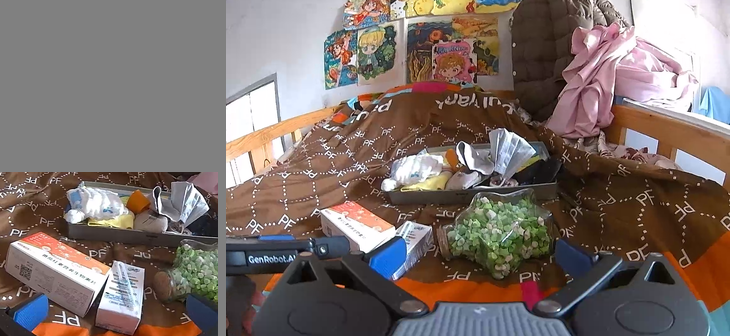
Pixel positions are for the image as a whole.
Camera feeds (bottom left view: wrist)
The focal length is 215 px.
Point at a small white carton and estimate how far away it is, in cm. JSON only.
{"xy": [121, 298], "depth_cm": 27.4}
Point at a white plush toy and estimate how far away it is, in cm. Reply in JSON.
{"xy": [97, 204], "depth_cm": 41.2}
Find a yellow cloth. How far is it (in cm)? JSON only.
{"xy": [115, 221], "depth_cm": 43.6}
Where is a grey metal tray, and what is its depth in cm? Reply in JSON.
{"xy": [115, 236], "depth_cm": 43.1}
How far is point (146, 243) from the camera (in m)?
0.444
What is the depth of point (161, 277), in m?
0.327
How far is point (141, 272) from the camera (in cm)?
33.7
